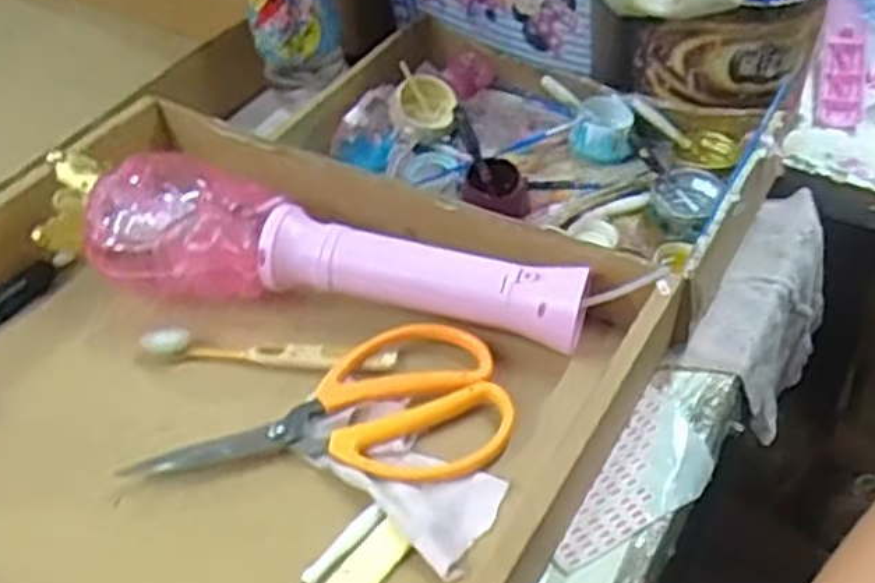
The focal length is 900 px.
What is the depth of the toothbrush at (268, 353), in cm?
50.1
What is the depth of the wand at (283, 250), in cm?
51.8
